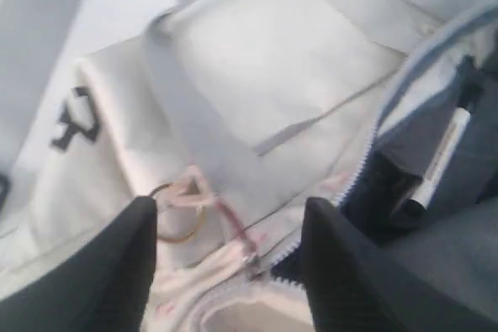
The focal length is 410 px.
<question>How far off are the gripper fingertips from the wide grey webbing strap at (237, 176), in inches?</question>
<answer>4.2</answer>
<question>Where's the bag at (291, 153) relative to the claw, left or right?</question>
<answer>right</answer>
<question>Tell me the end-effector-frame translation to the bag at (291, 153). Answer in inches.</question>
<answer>1.5 right, 1.8 down, 5.3 forward</answer>
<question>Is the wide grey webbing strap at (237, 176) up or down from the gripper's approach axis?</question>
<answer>down</answer>
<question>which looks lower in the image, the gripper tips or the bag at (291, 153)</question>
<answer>the gripper tips</answer>
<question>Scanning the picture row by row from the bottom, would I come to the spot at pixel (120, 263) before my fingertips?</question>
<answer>yes</answer>
